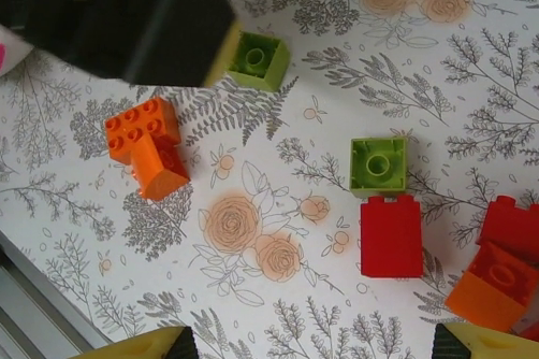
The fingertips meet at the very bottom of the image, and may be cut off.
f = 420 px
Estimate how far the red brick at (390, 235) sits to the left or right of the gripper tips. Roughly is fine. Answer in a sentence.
The side-to-side move that centers the gripper on the red brick at (390, 235) is 4 cm to the right.

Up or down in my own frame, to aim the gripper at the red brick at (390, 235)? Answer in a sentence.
For pointing at the red brick at (390, 235), the required vertical shift in the gripper's own frame is down.

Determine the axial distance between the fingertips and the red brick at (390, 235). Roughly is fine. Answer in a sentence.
For the fingertips to be even with the red brick at (390, 235), the arm must advance 12 cm.

